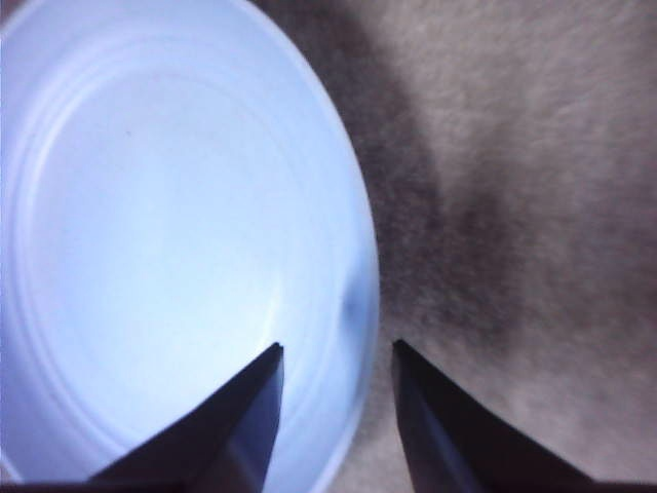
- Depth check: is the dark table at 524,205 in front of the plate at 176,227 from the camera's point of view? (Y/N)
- Y
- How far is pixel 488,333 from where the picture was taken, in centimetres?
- About 12.9 cm
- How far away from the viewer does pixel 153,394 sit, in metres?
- About 0.175 m
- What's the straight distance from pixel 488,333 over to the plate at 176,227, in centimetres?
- About 11.2 cm
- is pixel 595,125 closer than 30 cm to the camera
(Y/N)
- Y
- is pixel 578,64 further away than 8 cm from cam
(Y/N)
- Y
